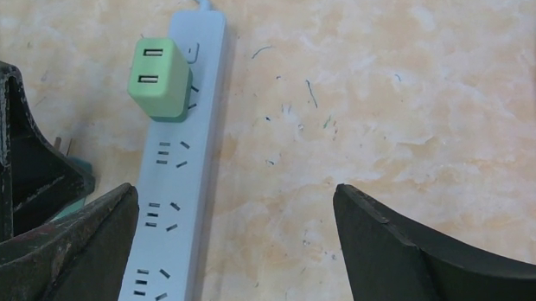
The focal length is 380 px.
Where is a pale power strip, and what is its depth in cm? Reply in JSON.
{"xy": [157, 288], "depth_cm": 23.0}
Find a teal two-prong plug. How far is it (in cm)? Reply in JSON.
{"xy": [160, 81], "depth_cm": 22.1}
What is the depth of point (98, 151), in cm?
29.3
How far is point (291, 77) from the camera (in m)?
0.293
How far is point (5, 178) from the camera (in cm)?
18.3
